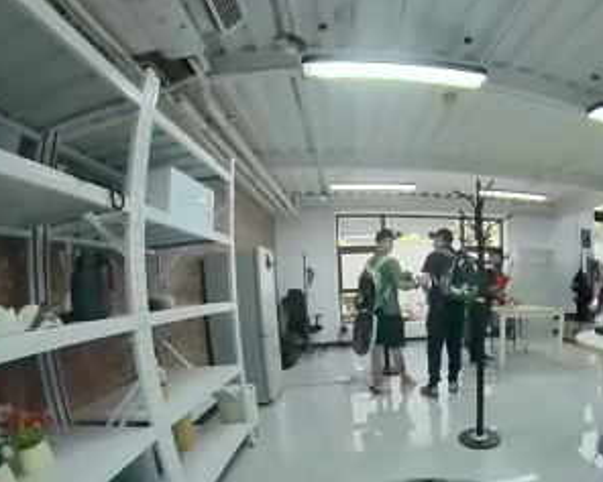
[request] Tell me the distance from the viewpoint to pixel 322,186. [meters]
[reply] ~5.426 m
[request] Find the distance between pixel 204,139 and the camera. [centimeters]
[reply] ~296.9 cm
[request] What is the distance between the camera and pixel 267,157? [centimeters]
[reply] ~441.5 cm
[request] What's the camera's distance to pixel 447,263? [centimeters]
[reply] ~263.2 cm
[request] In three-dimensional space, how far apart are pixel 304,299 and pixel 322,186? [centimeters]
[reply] ~191.2 cm
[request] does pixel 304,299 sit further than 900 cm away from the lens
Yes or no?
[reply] no
